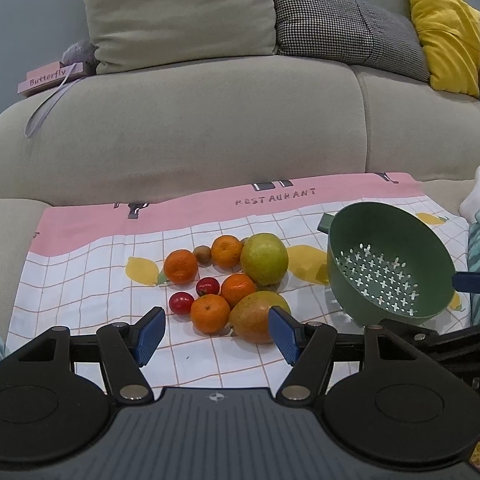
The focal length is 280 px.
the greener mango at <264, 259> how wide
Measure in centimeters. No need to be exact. About 7 centimeters.
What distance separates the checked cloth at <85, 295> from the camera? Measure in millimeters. Maybe 379 millimeters.
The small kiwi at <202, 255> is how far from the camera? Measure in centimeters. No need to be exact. 40 centimeters, roughly.
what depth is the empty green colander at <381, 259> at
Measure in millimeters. 388 millimeters from the camera.
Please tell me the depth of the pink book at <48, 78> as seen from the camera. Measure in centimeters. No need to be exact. The camera is 49 centimeters from the pink book at <48, 78>.
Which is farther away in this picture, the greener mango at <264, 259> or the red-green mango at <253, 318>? The greener mango is further away.
